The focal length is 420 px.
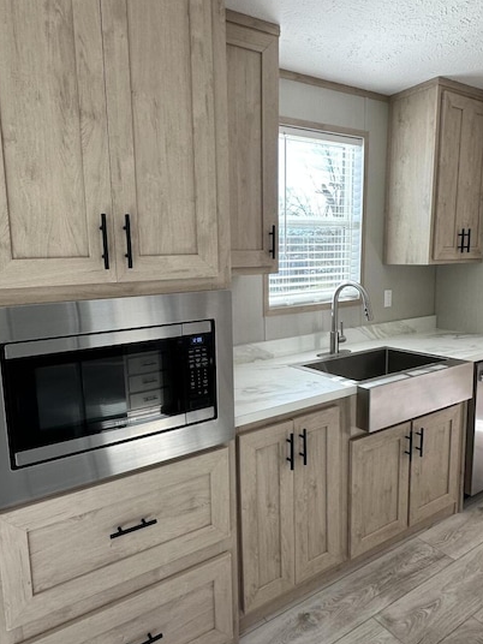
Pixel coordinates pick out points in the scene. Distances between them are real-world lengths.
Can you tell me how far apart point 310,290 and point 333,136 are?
0.95 metres

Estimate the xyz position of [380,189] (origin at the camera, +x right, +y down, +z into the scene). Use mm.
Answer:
(902, -887, 2892)

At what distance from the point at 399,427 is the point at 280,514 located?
31.1 inches

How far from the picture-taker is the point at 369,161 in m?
2.80

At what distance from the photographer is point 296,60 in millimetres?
2256

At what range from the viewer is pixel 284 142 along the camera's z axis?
2.42m

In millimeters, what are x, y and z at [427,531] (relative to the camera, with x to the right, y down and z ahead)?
(1013, 1162, 2489)

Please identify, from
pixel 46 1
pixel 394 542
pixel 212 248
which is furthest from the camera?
pixel 394 542

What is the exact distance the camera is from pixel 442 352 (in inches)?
103

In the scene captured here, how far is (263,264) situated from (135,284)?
2.55 feet

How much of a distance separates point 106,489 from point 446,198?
258 centimetres

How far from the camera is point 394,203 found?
9.42 ft

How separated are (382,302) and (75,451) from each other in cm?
241

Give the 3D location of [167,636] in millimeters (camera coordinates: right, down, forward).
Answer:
(-259, 1067, 1434)

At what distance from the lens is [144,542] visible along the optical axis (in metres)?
1.33

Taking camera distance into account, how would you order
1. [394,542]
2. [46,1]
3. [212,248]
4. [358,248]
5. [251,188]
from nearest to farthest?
[46,1] < [212,248] < [251,188] < [394,542] < [358,248]

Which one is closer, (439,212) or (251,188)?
(251,188)

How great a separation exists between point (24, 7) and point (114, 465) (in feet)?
4.11

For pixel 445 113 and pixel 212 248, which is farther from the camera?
pixel 445 113

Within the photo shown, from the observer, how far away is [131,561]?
1313 mm

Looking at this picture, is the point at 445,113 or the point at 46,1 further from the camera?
the point at 445,113

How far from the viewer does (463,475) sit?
8.71 feet

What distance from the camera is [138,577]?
4.41ft
